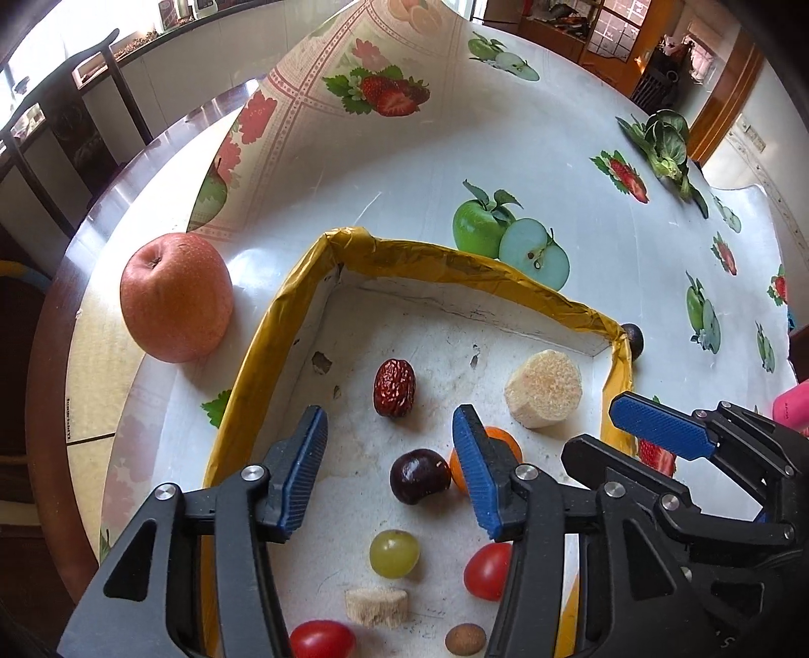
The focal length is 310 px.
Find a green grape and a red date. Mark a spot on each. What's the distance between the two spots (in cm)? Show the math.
Green grape: at (393, 553), depth ≈ 11.5 cm
Red date: at (395, 388), depth ≈ 14.8 cm
Gap in the image plane ≈ 7.2 cm
Depth gap = 14.8 - 11.5 = 3.3 cm
Total distance = sqrt(gap in the image plane^2 + depth gap^2) = sqrt(7.2^2 + 3.3^2) = 7.9 cm
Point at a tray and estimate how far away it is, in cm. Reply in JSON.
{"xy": [283, 324], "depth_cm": 13.0}
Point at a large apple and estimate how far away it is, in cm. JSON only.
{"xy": [176, 297], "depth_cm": 12.3}
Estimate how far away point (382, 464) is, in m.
0.148
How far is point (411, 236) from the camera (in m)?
0.195
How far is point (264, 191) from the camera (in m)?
0.196
